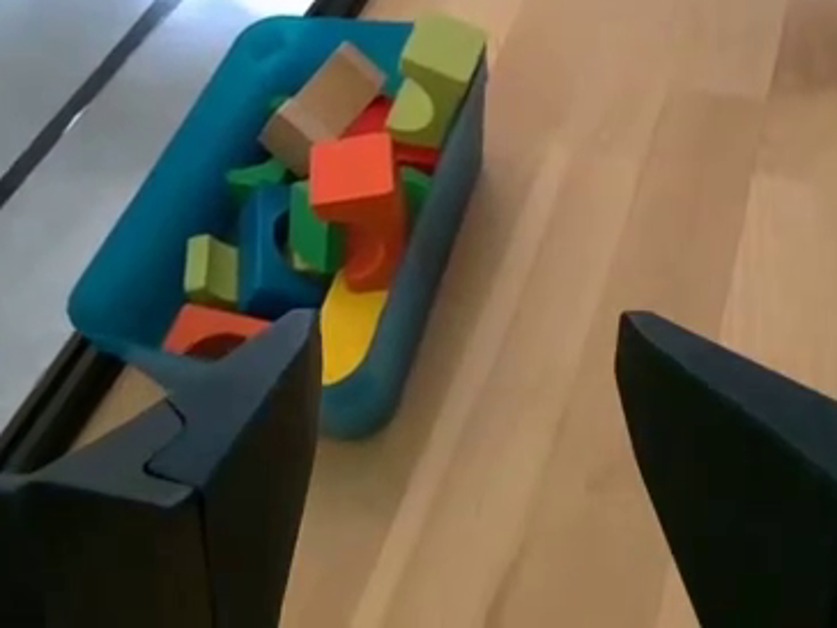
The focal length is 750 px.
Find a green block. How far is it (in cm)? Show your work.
Position in the image: (210, 261)
Opposite edges: (211, 238), (211, 304)
Size in the image = 304 − 238 = 66 px
Real size ≈ 3.1 cm
Depth = focal length × real size / size in the image = 750 × 3.1 / 66 = 35.2 cm
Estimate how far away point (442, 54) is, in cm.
30.2
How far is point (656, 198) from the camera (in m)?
0.342
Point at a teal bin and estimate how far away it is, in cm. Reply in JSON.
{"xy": [125, 307], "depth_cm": 30.6}
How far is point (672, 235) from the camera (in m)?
0.328
